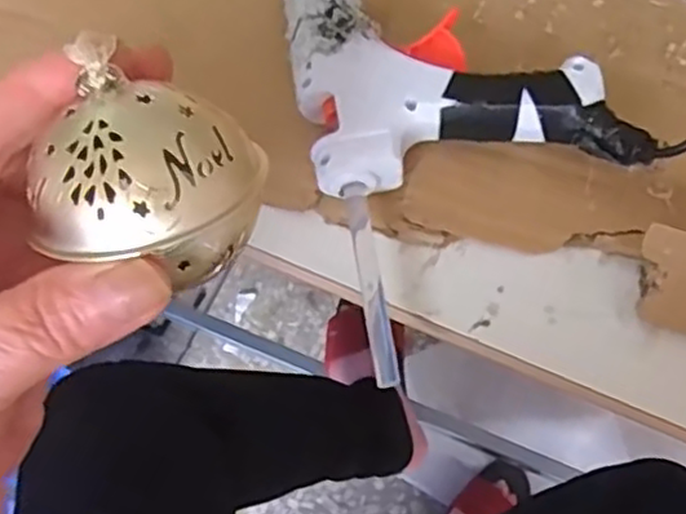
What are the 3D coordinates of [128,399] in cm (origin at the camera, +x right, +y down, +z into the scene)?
(-15.9, 11.0, 59.8)

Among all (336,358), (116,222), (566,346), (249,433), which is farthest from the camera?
(336,358)

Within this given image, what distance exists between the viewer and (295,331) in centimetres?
110.3

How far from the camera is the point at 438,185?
0.285m

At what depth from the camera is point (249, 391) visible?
0.659 m

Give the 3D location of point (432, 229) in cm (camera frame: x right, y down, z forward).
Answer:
(3.4, -1.0, 28.2)

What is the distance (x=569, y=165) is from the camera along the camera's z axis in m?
0.281

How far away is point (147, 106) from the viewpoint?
187mm

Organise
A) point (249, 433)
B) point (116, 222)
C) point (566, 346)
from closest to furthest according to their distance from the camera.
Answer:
point (116, 222) < point (566, 346) < point (249, 433)

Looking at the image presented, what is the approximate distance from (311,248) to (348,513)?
784mm

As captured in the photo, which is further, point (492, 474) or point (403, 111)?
point (492, 474)

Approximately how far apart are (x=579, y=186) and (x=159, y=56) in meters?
0.153

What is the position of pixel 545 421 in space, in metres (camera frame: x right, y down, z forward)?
(0.264, 0.213, 0.947)

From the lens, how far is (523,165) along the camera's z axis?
11.21 inches

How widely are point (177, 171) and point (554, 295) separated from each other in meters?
0.149

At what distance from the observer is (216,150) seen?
18.8 centimetres

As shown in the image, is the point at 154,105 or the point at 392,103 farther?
the point at 392,103

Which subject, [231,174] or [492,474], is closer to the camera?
[231,174]

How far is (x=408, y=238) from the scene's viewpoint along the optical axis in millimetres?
282

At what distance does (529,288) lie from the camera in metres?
0.272

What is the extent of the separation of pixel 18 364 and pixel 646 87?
242mm

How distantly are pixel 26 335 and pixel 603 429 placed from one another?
2.860ft

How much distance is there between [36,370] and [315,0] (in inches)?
6.90
